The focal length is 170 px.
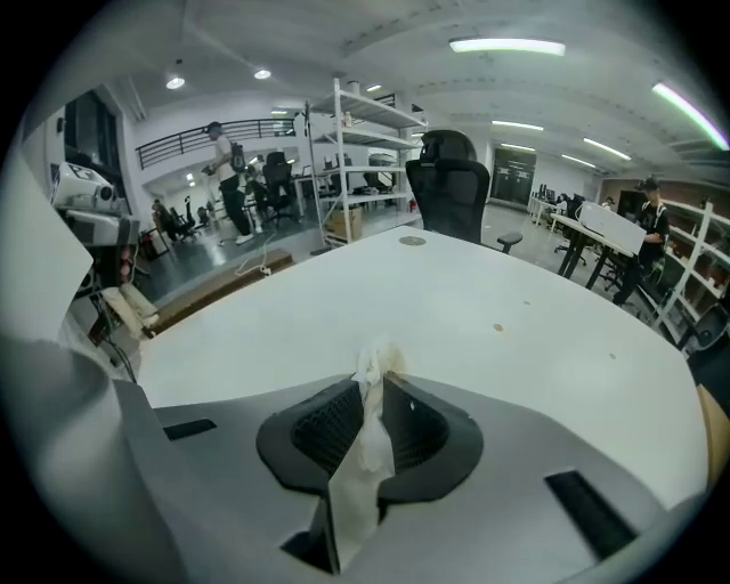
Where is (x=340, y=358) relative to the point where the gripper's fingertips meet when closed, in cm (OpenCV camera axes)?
(-2.2, 0.7, 3.6)

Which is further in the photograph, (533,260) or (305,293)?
(533,260)

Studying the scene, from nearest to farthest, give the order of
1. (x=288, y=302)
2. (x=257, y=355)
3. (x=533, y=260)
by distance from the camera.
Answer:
(x=257, y=355) < (x=288, y=302) < (x=533, y=260)

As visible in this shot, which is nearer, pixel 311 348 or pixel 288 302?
pixel 311 348

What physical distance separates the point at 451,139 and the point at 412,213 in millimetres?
3097

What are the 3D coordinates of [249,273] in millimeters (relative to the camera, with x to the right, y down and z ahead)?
(-1213, -166, 1460)

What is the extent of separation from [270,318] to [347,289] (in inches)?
4.03

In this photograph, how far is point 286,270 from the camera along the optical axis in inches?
10.92

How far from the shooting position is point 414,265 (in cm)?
27.3

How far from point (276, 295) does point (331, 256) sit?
132 millimetres

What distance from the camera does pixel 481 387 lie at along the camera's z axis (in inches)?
4.42

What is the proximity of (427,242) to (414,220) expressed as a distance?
125.80 inches

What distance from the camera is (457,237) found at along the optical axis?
0.804 m

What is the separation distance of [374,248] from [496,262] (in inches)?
9.22

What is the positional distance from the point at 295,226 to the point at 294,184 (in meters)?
0.925

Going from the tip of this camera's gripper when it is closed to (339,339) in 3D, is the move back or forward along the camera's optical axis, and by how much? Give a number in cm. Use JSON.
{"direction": "forward", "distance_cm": 5.3}

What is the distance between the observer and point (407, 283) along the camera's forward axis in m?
0.232

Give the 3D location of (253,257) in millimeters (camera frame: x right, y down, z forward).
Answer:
(-1389, -383, 1742)

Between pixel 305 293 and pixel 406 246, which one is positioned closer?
pixel 305 293

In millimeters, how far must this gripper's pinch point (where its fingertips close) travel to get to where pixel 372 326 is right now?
68

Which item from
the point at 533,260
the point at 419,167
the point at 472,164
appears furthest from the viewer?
the point at 533,260

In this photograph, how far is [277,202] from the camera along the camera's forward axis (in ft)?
7.918

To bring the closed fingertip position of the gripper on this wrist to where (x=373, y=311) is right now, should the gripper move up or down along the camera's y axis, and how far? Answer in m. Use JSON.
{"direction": "up", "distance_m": 0.029}

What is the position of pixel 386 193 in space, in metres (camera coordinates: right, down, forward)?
(0.188, -1.466, 2.395)

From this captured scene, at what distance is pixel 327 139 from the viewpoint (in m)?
1.592

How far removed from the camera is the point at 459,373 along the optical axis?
0.125m

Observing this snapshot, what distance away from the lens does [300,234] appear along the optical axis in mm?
2188
